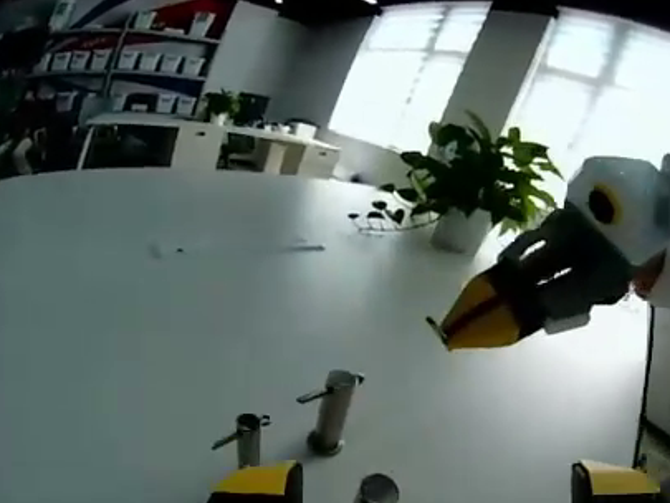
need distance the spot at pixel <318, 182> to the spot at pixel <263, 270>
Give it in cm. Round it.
Approximately 79 centimetres.
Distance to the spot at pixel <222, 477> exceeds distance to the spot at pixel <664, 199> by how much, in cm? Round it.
Roughly 5 centimetres farther from the camera.
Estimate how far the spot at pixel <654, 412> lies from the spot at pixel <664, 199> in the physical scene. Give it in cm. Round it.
250 centimetres
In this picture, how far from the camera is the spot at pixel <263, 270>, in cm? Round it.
The camera is 48 centimetres from the spot at pixel <263, 270>.
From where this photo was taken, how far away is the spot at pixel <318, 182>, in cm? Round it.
The spot at pixel <318, 182> sits about 123 centimetres away.
